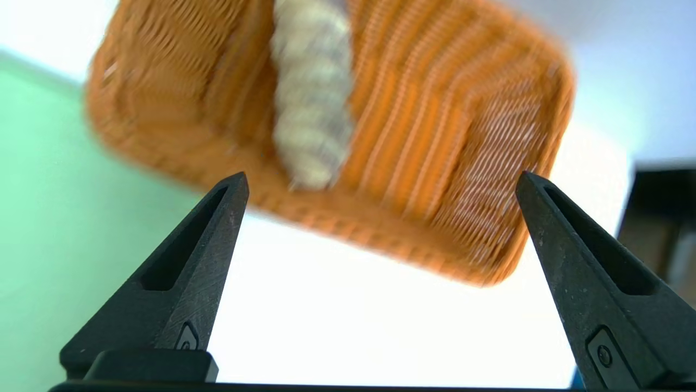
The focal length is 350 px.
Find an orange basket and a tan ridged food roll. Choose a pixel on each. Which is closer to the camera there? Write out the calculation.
Orange basket: at (463, 97), depth ~ 31.8 cm
Tan ridged food roll: at (310, 42), depth ~ 23.0 cm
Depths: 23.0 < 31.8
Closer to the camera: tan ridged food roll
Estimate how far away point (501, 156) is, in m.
0.293
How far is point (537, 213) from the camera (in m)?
0.104
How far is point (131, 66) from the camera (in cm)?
19.7
